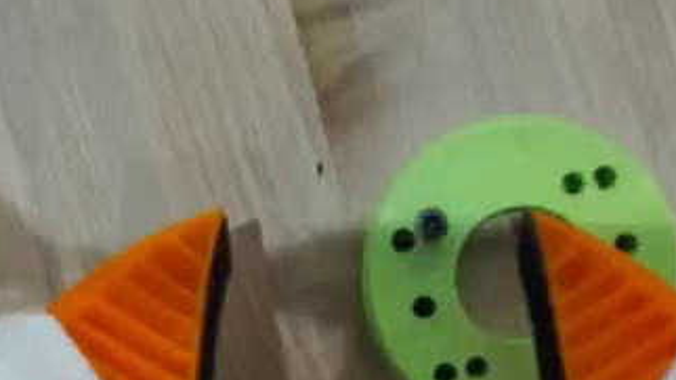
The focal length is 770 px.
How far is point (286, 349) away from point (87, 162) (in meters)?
0.082

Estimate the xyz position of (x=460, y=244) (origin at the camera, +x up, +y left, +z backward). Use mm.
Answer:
(-15, -33, -207)

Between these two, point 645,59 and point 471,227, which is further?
point 645,59

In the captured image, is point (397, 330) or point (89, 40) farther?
point (89, 40)

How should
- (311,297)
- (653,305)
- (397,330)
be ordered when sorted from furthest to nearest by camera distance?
(311,297)
(397,330)
(653,305)

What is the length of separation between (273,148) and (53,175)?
0.218ft

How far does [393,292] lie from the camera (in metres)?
0.206

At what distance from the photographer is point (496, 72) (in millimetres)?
233

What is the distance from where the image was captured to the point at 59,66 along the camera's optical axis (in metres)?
0.239

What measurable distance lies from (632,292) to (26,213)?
172mm

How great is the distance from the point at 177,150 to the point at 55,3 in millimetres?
59

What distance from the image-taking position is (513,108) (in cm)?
23.1

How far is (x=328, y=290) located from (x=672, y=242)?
0.327ft

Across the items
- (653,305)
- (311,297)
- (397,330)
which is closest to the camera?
(653,305)

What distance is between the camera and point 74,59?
0.239 metres

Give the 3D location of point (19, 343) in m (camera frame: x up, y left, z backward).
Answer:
(-0.032, 0.067, -0.163)

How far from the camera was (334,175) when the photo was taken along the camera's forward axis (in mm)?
230

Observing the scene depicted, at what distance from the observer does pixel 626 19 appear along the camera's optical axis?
233 millimetres

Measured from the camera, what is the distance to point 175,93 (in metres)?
0.236

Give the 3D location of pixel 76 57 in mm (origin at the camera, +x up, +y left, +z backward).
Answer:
(40, 79, -239)

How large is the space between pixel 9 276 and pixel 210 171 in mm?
67

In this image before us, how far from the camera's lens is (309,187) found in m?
0.230
